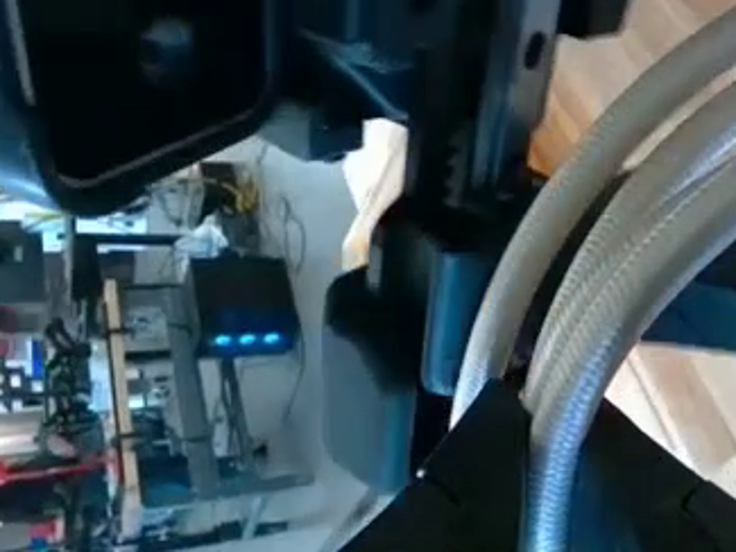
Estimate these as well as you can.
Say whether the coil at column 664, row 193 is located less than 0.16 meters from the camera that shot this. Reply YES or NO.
YES
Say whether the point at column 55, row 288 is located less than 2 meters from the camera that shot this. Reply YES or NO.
NO
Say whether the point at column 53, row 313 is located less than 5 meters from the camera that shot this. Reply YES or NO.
YES
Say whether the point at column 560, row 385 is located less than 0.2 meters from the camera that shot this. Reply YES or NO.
YES
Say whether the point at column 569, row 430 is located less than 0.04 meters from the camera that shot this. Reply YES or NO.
NO
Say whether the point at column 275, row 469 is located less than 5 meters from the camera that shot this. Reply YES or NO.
YES
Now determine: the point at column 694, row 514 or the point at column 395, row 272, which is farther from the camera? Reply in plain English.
I think the point at column 395, row 272.
